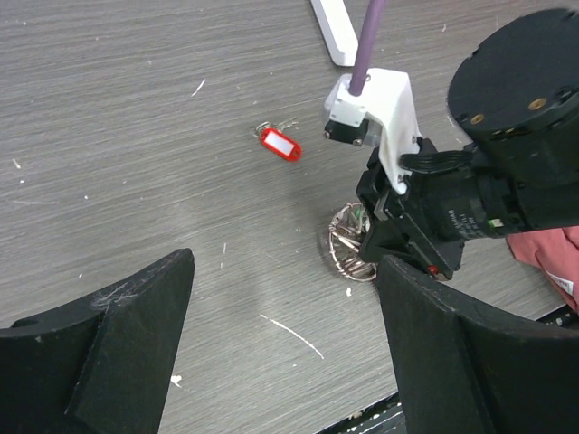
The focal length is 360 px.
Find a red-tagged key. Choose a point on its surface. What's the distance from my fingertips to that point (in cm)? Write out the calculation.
Where the fingertips would meet: at (284, 259), depth: about 14.9 cm
Red-tagged key: at (274, 140), depth: about 38.3 cm
Ahead = object depth - fingertip depth = 38.3 - 14.9 = 23.4 cm
Right of the fingertips: about -1.4 cm
Down from the fingertips: about -10.1 cm
Straight-line distance = sqrt(ahead^2 + right^2 + down^2) = sqrt(23.4^2 + (-1.4)^2 + (-10.1)^2) = 25.5 cm
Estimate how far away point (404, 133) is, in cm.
22.6
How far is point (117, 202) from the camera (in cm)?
33.8
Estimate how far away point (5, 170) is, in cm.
32.0
